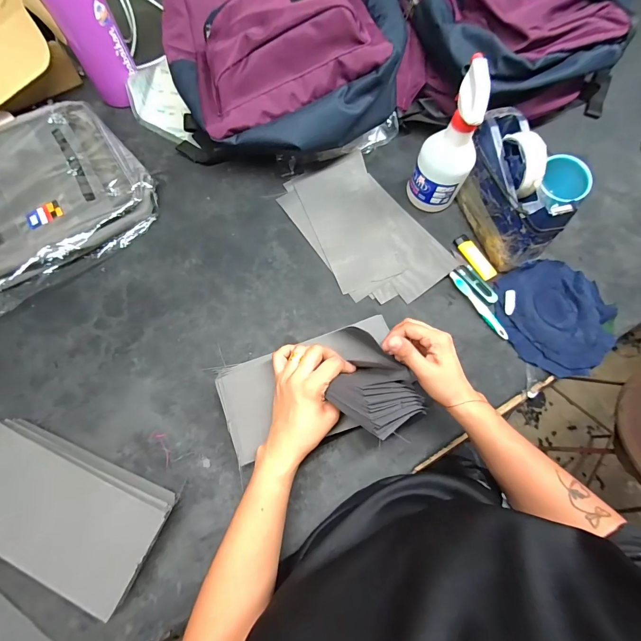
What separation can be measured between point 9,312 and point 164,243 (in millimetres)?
224

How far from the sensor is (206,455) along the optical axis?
1.358ft

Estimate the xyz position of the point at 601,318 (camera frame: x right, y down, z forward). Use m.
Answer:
(0.404, -0.003, 0.476)

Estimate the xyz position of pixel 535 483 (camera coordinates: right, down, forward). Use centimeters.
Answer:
(21.4, 16.2, 32.9)

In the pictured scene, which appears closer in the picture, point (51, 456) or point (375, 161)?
point (51, 456)

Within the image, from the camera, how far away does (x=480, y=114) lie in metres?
0.391

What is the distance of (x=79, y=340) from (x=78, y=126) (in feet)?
1.106

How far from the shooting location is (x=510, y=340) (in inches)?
18.58

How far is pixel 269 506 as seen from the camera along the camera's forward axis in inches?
12.97

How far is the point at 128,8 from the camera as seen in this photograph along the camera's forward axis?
58.3cm

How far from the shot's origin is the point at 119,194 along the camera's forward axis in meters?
0.487

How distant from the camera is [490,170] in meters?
0.471

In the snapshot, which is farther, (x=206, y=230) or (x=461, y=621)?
(x=206, y=230)

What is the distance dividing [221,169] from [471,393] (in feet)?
1.690

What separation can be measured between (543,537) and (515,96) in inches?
23.26

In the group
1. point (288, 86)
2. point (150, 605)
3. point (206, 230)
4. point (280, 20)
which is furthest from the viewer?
point (206, 230)

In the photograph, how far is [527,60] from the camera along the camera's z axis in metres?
0.489

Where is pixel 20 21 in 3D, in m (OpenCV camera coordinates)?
(-0.453, -0.451, 0.499)

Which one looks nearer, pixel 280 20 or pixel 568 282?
pixel 280 20

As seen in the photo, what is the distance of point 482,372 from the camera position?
1.519 ft

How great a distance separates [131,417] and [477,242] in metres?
0.566

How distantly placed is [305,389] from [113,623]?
1.095ft

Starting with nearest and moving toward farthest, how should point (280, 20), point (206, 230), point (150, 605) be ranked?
point (150, 605), point (280, 20), point (206, 230)
